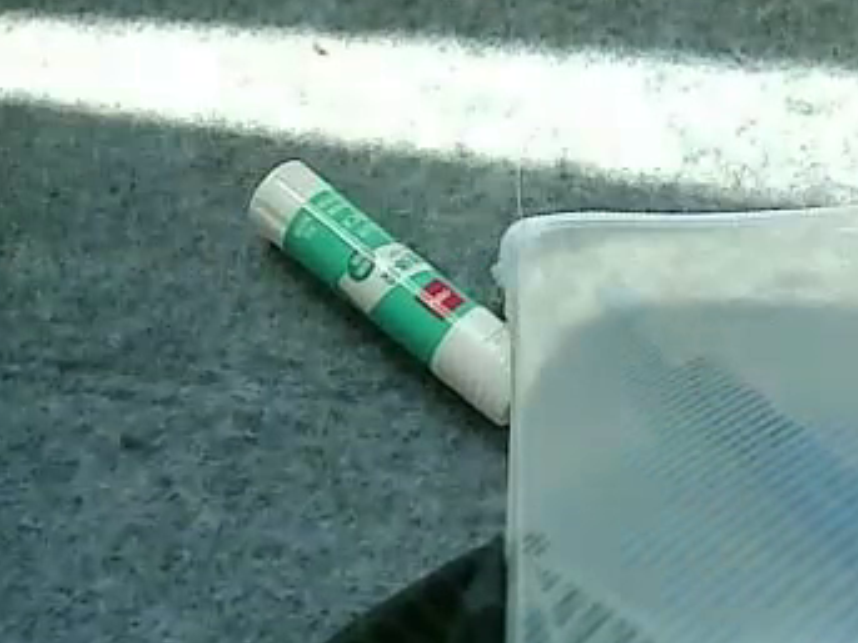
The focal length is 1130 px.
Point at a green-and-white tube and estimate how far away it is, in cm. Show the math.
Location: (381, 286)
Endpoints: (370, 319), (420, 256)
Size in the image = sqrt((420 - 370)^2 + (319 - 256)^2) = 80 px
Actual size: about 1.9 cm
Depth = focal length * actual size / size in the image = 1130 * 1.9 / 80 = 26.8 cm
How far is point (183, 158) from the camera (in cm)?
28.9
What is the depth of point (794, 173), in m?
0.280
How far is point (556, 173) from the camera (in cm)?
28.3
